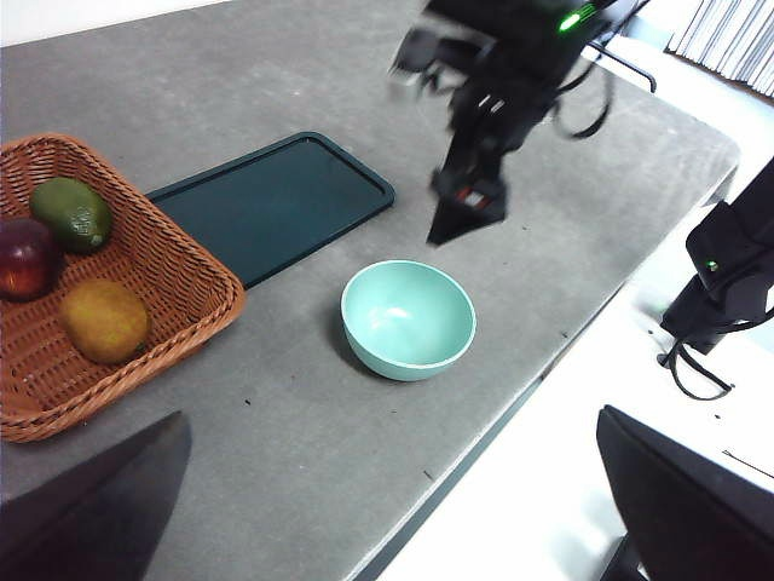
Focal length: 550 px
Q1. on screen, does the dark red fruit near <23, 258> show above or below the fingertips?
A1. Above.

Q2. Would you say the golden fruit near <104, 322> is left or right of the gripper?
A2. Left.

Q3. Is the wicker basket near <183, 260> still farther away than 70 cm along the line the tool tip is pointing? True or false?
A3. False.

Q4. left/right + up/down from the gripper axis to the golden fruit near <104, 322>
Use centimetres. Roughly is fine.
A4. 22 cm left / 10 cm down.

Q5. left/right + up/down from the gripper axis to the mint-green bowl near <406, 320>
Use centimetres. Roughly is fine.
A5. 1 cm right / 14 cm down.

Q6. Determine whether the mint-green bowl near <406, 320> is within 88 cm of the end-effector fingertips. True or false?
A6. True.

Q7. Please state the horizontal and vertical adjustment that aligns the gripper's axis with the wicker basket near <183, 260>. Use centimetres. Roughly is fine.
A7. 18 cm left / 7 cm down.

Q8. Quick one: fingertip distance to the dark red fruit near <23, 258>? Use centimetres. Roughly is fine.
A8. About 44 cm.

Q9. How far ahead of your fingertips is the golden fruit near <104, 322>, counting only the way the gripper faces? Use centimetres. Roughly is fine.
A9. About 28 cm.

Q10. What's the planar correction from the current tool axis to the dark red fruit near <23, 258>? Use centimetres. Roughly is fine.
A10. 30 cm left / 6 cm down.

